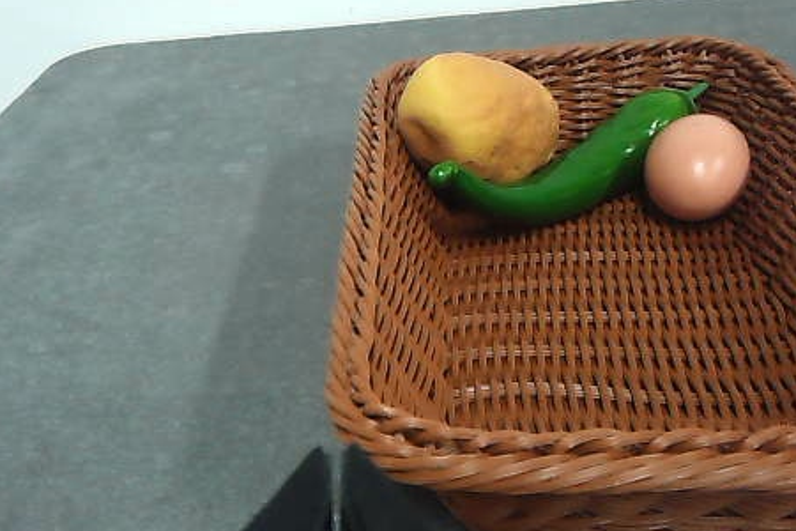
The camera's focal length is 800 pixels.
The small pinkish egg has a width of 1.8 in.
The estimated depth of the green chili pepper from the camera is 14.5 in.
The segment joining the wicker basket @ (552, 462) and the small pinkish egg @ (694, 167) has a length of 8.0 in.
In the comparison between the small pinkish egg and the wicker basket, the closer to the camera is the wicker basket.
